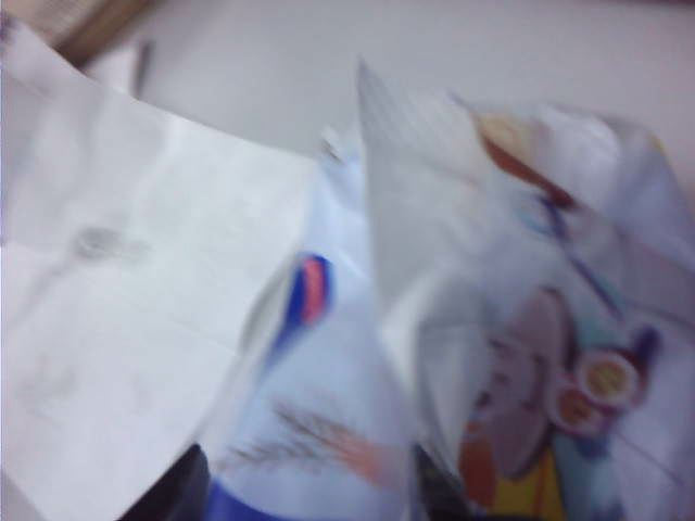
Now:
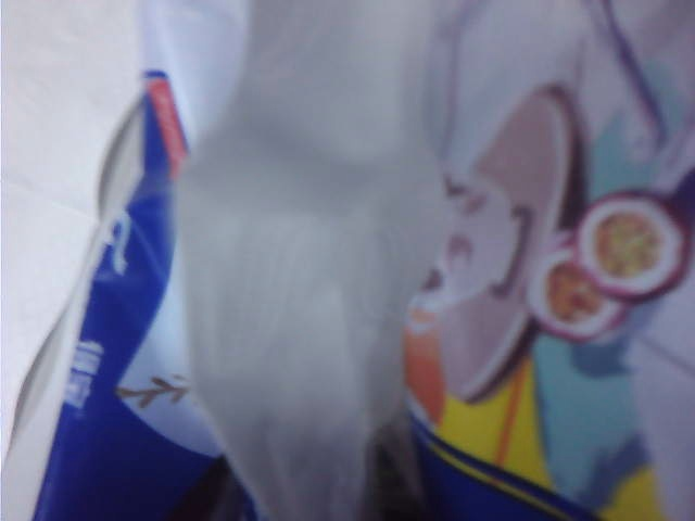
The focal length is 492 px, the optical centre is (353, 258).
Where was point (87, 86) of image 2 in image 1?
[252, 258]
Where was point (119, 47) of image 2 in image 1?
[277, 233]
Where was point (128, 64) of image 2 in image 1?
[282, 245]
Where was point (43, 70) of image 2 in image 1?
[224, 246]
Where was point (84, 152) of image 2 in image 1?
[245, 303]
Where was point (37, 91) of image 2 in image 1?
[218, 261]
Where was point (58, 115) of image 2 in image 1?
[230, 277]
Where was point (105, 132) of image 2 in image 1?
[261, 290]
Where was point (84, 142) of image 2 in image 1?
[246, 296]
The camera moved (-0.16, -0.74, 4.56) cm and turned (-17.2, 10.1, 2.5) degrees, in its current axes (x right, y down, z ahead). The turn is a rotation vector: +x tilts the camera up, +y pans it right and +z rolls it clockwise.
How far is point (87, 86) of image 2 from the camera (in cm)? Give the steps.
Same point in image 1: (252, 258)
Lens distortion: small
Without the rotation = (252, 258) rotated by (17.2, -10.1, -2.5) degrees = (146, 108)
Shift in x = 146 - 87 = 59 px
Pixels from centre = 146 - 353 = -207 px
Depth = (focal length · move right - pixels from centre · move ahead) / shift = (492 · (-0.16) - (-207) · 4.56) / 59 = (-78.72 - (-943.92)) / 59 = 865.2 / 59 = 14.7 cm
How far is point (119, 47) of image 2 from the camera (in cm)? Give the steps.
Same point in image 1: (277, 233)
Lens distortion: small
Without the rotation = (277, 233) rotated by (17.2, -10.1, -2.5) degrees = (171, 78)
Shift in x = 171 - 119 = 52 px
Pixels from centre = 171 - 353 = -182 px
Depth = (focal length · move right - pixels from centre · move ahead) / shift = (492 · (-0.16) - (-182) · 4.56) / 52 = (-78.72 - (-829.92)) / 52 = 751.2 / 52 = 14.4 cm
